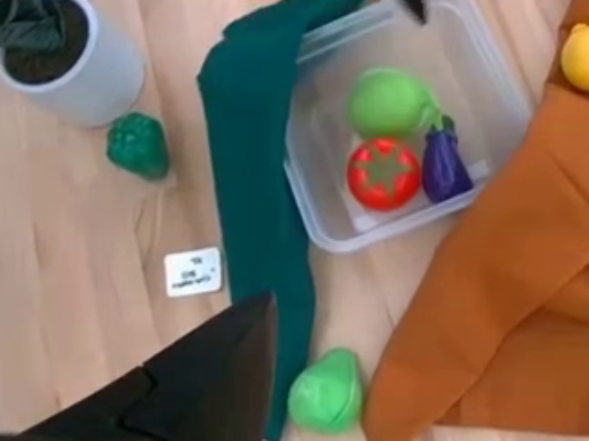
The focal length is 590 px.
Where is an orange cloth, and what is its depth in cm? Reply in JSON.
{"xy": [485, 363], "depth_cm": 41.3}
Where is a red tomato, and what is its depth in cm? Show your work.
Location: (385, 163)
Opposite edges: (347, 174), (420, 174)
Span in the image = 420 − 347 = 73 px
Real span ≈ 5.3 cm
Depth = focal length × real span ÷ span in the image = 590 × 5.3 ÷ 73 = 42.8 cm
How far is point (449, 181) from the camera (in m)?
0.436
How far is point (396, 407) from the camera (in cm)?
41.2
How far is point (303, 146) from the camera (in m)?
0.494
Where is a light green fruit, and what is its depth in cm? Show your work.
Location: (392, 108)
Opposite edges: (348, 105), (436, 100)
Span in the image = √((436 − 348)² + (105 − 100)²) = 88 px
Real span ≈ 6.7 cm
Depth = focal length × real span ÷ span in the image = 590 × 6.7 ÷ 88 = 44.9 cm
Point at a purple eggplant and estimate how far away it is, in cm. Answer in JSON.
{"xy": [445, 175], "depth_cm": 43.6}
